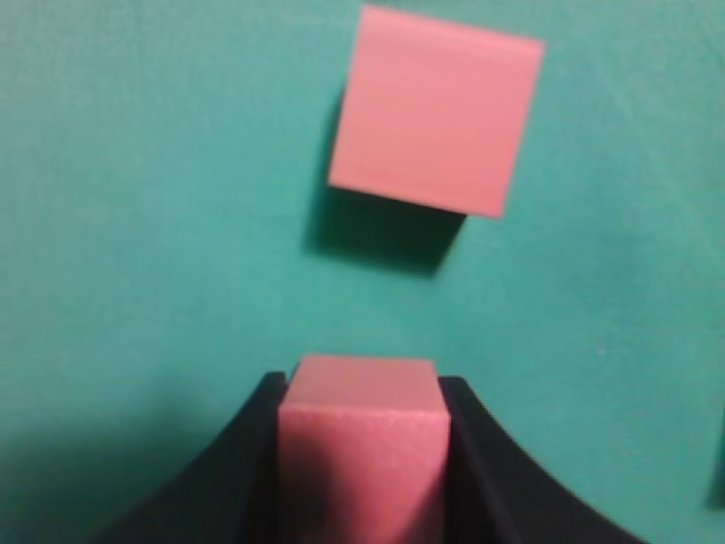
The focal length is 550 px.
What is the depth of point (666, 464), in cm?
13.5
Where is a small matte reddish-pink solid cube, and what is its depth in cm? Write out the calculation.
Location: (364, 431)
Edge pixels: (278, 449), (446, 449)
Span in the image = 446 - 278 = 168 px
Actual span: about 2.7 cm
Depth = focal length * actual span / span in the image = 550 * 2.7 / 168 = 8.8 cm
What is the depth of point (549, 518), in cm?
7.0
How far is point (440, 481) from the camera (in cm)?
9.1
